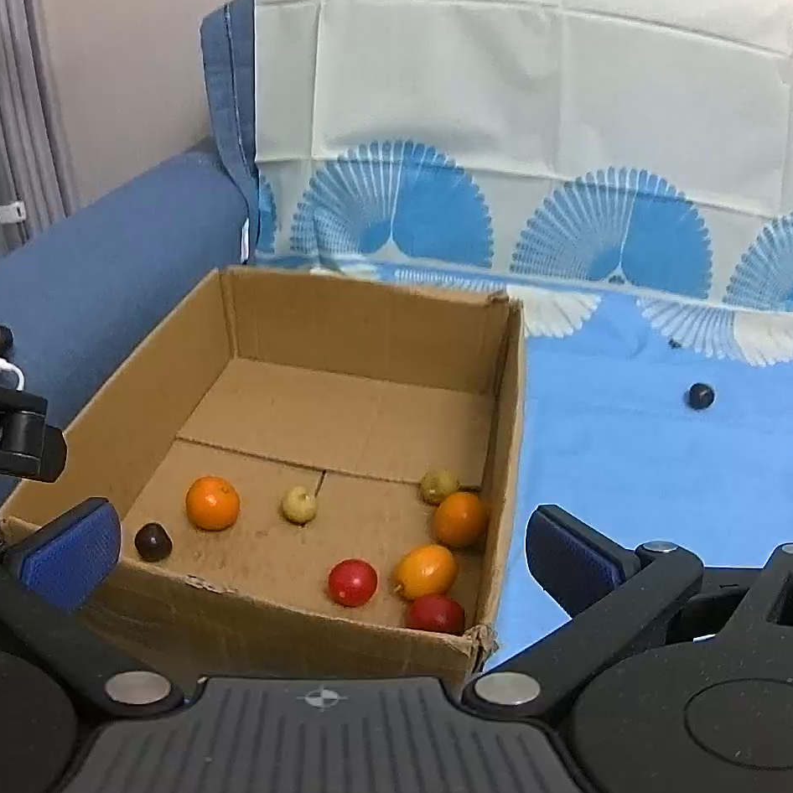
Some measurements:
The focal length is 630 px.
**Sorting the small red tomato seen at (351,583) and the big orange seen at (211,500) by pixel x in ascending order, which comes first, the small red tomato seen at (351,583) or the big orange seen at (211,500)?
[a] the small red tomato
[b] the big orange**
b

**If you stuck a marker halfway between the big orange seen at (211,500) and the small red tomato seen at (351,583), which side of the marker would the big orange seen at (211,500) be on, right or left?
[a] right
[b] left**
b

